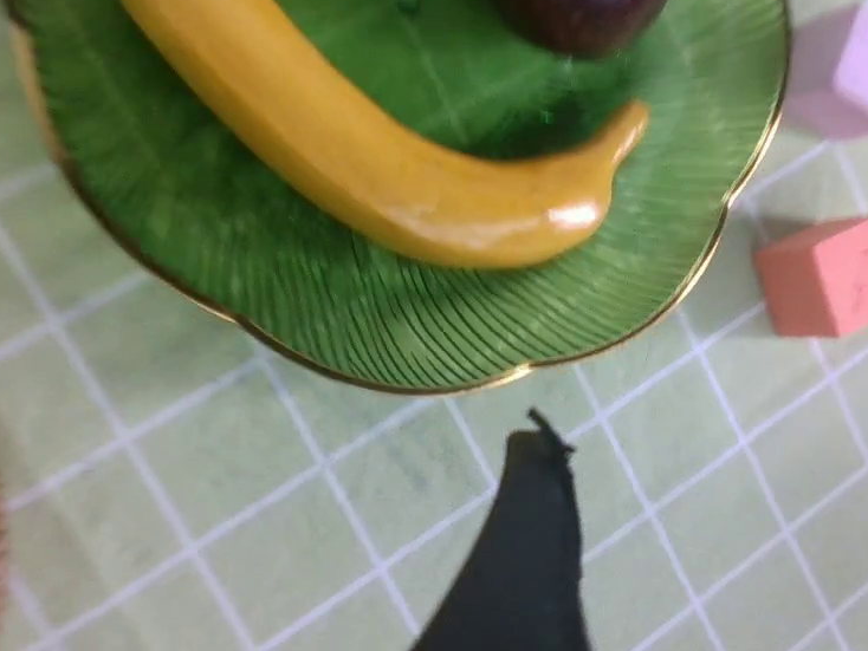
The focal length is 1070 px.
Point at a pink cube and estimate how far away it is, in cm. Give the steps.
Location: (827, 271)
Opposite edges: (814, 225), (848, 333)
Size in the image = sqrt((848 - 814)**2 + (333 - 225)**2) = 113 px
Physical size ~ 4.2 cm
Depth = focal length * physical size / size in the image = 1070 * 4.2 / 113 = 39.8 cm
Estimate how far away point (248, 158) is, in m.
0.334
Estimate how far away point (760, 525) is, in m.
0.422
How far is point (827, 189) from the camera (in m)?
0.441
